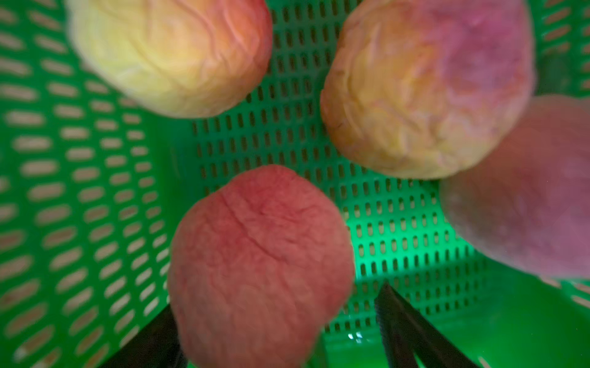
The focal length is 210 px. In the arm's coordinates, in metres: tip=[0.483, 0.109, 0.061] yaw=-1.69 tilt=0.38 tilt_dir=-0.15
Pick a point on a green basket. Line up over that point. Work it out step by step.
Green basket: pixel (70, 138)
Where the gripper would land: (289, 260)
Gap right in the image: about -0.078 m
Gap up in the image: about 0.065 m
Image right, in the arm's axes = (cos(yaw), sin(yaw)) = (cos(-1.69), sin(-1.69)) = (-0.119, -0.993)
Image up, in the arm's axes = (-sin(yaw), cos(yaw)) = (0.993, -0.119)
Move = gap right * image right + gap up * image up = -0.078 * (-0.119, -0.993) + 0.065 * (0.993, -0.119) = (0.074, 0.070) m
New position = tip + move = (0.483, 0.109) + (0.074, 0.070) = (0.557, 0.179) m
Distance to move = sqrt(0.074^2 + 0.070^2) = 0.102 m
Lined up already (within 0.02 m)? 0.102 >= 0.02, so no
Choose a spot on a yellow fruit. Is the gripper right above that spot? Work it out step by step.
Yellow fruit: pixel (427, 92)
Where the gripper would land: (289, 260)
Gap right in the image: about 0.038 m
Gap up in the image: about 0.077 m
Image right, in the arm's axes = (cos(yaw), sin(yaw)) = (cos(-1.69), sin(-1.69)) = (-0.119, -0.993)
Image up, in the arm's axes = (-sin(yaw), cos(yaw)) = (0.993, -0.119)
Move = gap right * image right + gap up * image up = 0.038 * (-0.119, -0.993) + 0.077 * (0.993, -0.119) = (0.072, -0.047) m
New position = tip + move = (0.483, 0.109) + (0.072, -0.047) = (0.555, 0.062) m
Distance to move = sqrt(0.072^2 + (-0.047)^2) = 0.086 m
Lined up (within 0.02 m)? 0.086 >= 0.02, so no
